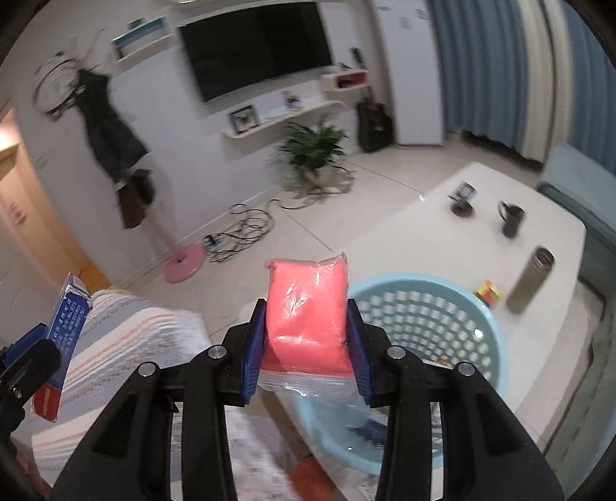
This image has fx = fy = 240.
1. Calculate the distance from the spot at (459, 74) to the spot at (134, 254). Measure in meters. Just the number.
3.29
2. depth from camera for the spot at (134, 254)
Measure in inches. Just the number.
61
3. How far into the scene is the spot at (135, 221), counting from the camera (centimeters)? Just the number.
117
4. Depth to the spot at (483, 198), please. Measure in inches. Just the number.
30
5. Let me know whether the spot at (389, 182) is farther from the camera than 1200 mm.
yep
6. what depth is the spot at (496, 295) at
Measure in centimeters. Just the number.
45
